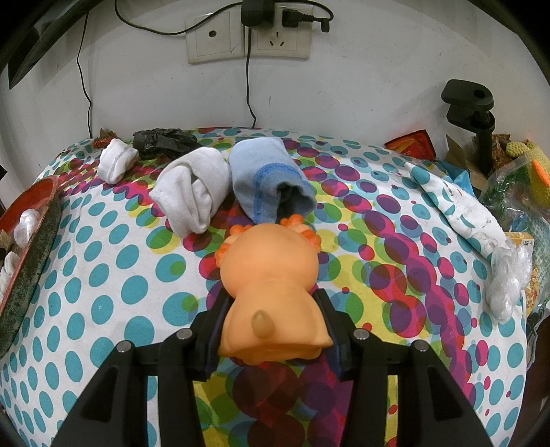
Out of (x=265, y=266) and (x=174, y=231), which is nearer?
(x=265, y=266)

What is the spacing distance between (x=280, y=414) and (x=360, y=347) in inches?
2.44

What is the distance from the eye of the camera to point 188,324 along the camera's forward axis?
11.5 cm

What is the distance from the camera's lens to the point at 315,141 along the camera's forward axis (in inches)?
10.45

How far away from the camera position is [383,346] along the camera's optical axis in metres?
0.064

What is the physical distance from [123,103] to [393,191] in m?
0.452

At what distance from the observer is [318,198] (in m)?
0.189

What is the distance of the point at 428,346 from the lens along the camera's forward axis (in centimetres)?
5.8

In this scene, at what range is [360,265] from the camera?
143mm

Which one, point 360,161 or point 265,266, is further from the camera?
point 360,161

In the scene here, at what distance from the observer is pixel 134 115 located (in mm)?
278

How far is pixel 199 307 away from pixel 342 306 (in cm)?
9.0

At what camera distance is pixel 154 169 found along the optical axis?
8.89 inches

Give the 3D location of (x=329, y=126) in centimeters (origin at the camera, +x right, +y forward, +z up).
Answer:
(8.5, 27.1, 16.3)

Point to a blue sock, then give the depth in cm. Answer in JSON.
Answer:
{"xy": [268, 179], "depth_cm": 13.3}

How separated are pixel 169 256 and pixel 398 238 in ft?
0.617

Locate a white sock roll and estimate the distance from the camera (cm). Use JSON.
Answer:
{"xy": [193, 193], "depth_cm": 13.7}

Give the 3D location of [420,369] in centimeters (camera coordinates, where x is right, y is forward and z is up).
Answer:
(5.2, 4.9, -4.6)

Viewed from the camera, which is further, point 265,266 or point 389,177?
point 389,177

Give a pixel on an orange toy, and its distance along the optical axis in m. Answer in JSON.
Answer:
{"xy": [272, 275], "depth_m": 0.093}
